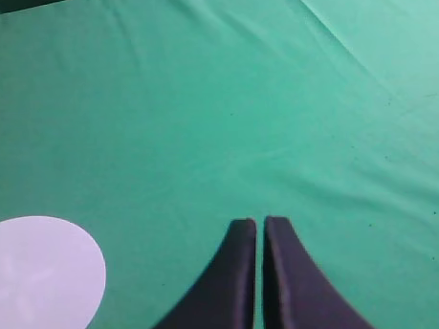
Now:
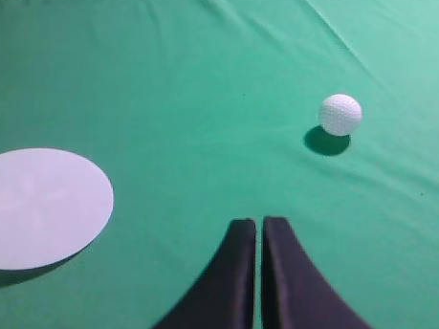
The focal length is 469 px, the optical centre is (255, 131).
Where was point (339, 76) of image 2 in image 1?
[331, 75]
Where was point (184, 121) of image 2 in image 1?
[170, 157]
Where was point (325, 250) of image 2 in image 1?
hidden
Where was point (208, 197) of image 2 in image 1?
[206, 249]
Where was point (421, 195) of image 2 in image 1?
[434, 214]
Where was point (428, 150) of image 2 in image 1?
[436, 156]
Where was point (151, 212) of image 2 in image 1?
[148, 278]
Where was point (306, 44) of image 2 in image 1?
[292, 40]
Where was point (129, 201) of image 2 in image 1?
[123, 267]
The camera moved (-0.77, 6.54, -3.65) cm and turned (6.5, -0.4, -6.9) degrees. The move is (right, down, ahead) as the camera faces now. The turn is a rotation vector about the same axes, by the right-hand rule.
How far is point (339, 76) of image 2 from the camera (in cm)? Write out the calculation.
Match in image 1: (331, 75)
Lens distortion: small
With the camera's turn undone = (331, 75) rotated by (-6.5, 0.4, 6.9) degrees = (337, 138)
Disparity in y = 138 - 76 = 62 px
Pixels from centre = 138 - 131 = 7 px
Depth = (focal length * move down - pixels from centre * move ahead) / disparity = (469 * 6.54 - 7 * (-3.65)) / 62 = (3067.26 - (-25.55)) / 62 = 3092.81 / 62 = 49.9 cm
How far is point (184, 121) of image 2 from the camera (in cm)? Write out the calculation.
Match in image 1: (170, 157)
Lens distortion: small
With the camera's turn undone = (170, 157) rotated by (-6.5, 0.4, 6.9) degrees = (167, 200)
Disparity in y = 200 - 121 = 79 px
Pixels from centre = 200 - 131 = 69 px
Depth = (focal length * move down - pixels from centre * move ahead) / disparity = (469 * 6.54 - 69 * (-3.65)) / 79 = (3067.26 - (-251.85)) / 79 = 3319.11 / 79 = 42.0 cm
